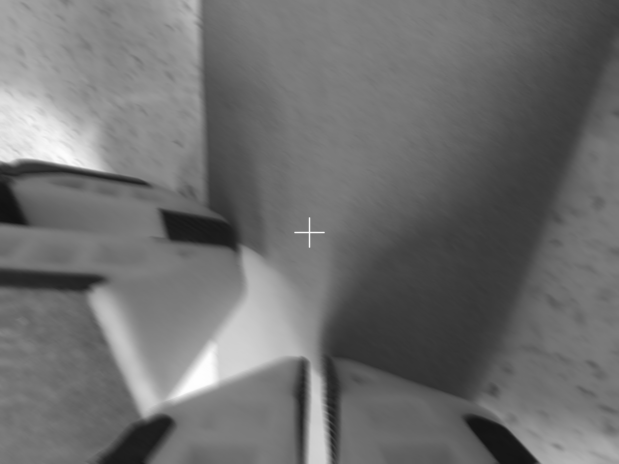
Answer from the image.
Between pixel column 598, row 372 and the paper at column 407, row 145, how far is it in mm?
53
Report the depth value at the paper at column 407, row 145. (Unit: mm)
72
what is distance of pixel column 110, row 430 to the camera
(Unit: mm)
81
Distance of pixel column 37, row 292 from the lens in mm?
65
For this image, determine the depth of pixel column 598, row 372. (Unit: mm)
67
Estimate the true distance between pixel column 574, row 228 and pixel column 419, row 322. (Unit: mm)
34
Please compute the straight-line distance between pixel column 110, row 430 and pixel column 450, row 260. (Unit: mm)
80
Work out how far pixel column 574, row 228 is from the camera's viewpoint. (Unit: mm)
62
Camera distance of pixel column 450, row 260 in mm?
73
